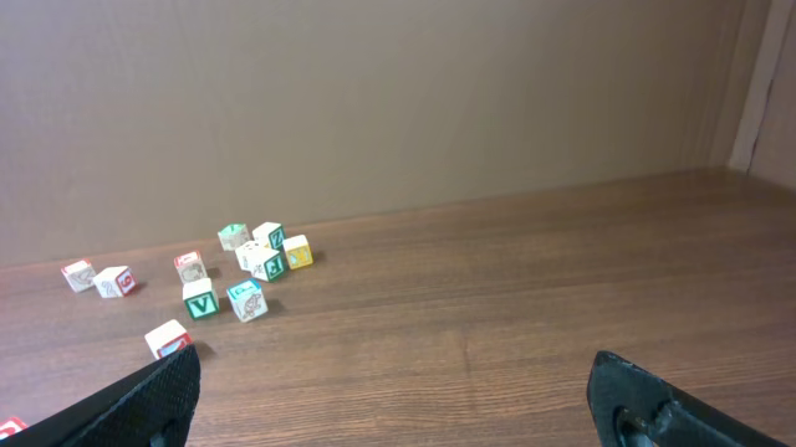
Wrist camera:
Turn the photo upside down with a half-turn. Is the red-faced cube at <115, 281> then to the right or left of the blue-edged cube at <246, 297>?
Answer:
right
To tow the blue-edged cube at <246, 297> farther from the red-faced cube at <115, 281>, which way should the robot drag it, right or left?
Answer:
right
Left or right: which direction should I push the green-lettered cube at <200, 298> to widen its gap from the photo's centre line?
Answer:
left
Pushing the green-lettered cube at <200, 298> from its left side in the image, would it travel toward the middle or the edge of the photo?
Answer:
the middle
